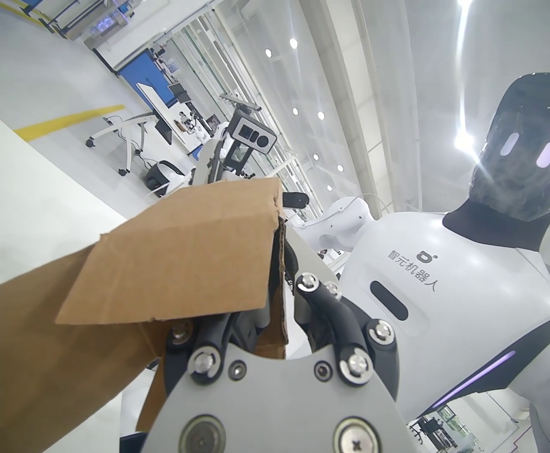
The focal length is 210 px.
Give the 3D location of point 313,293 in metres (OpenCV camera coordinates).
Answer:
(0.014, 0.028, 0.086)

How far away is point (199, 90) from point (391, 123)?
4.752 metres

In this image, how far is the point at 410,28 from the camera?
2715 millimetres

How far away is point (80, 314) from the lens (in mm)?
66

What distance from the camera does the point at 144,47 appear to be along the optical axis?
3998 millimetres

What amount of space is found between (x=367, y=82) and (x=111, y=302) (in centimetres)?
512.4

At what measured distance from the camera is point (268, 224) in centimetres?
8.6

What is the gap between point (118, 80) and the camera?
4.102m

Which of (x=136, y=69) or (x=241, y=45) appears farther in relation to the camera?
(x=241, y=45)

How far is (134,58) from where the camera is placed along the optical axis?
4.065 m

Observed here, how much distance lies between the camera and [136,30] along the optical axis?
371.3cm

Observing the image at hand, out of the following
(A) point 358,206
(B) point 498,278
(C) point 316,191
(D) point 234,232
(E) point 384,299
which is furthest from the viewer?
(C) point 316,191

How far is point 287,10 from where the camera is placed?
12.212 feet

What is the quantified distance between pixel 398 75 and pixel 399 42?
1.660 ft

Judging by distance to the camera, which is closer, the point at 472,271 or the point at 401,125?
the point at 472,271

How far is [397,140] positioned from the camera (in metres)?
4.296

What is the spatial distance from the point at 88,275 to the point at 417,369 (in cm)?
34.5

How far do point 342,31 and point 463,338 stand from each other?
187.24 inches

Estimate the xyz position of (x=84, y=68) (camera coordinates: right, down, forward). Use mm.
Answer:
(-3101, -2491, 2926)

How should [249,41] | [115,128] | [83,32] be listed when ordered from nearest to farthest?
[115,128]
[83,32]
[249,41]

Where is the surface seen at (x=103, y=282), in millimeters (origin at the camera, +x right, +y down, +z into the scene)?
(-66, 21, 73)

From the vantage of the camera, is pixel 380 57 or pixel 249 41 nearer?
pixel 380 57

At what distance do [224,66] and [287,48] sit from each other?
1714 mm
